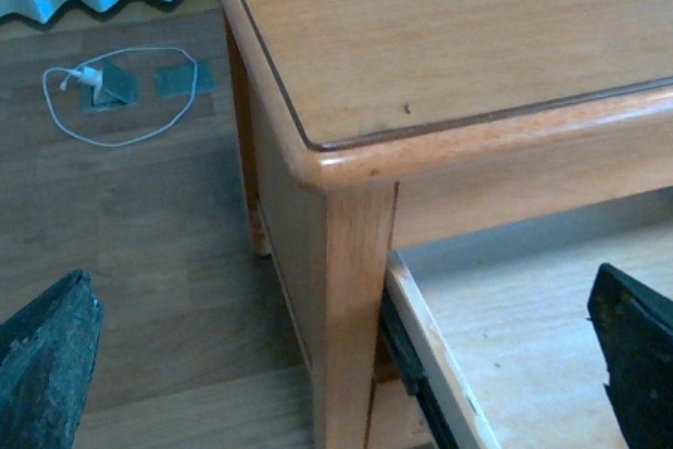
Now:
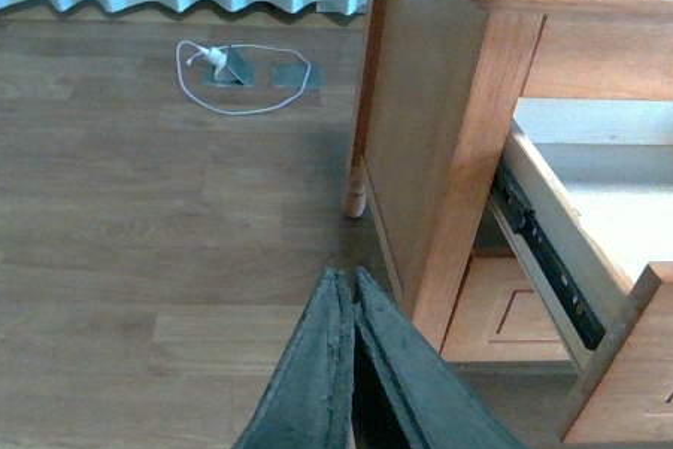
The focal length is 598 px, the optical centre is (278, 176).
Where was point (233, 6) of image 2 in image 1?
[103, 5]
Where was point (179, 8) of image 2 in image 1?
[42, 18]
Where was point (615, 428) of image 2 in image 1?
out of view
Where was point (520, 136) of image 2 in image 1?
[400, 275]
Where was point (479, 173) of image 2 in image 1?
[361, 321]
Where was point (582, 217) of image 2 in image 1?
[478, 413]
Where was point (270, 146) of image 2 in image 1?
[165, 180]
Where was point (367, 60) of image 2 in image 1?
[237, 109]
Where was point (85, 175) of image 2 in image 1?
out of view
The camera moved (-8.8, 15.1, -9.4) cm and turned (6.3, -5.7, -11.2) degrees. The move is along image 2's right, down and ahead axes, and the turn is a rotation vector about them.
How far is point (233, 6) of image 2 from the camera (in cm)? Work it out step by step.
Match in image 1: (103, 5)
Lens distortion: small
With the camera's turn undone = (103, 5) rotated by (-6.3, 5.7, 11.2) degrees = (198, 53)
Parallax in y = 53 - 6 = 47 px
Pixels from centre = 53 - 176 = -123 px
Depth = (focal length · move down - pixels from centre · move ahead) / parallax = (598 · 15.1 - (-123) · (-9.4)) / 47 = (9029.8 - 1156.2) / 47 = 7873.6 / 47 = 167.5 cm
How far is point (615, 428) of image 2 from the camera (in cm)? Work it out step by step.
Match in image 1: out of view, so can't triangulate
Estimated depth ≈ 35.4 cm
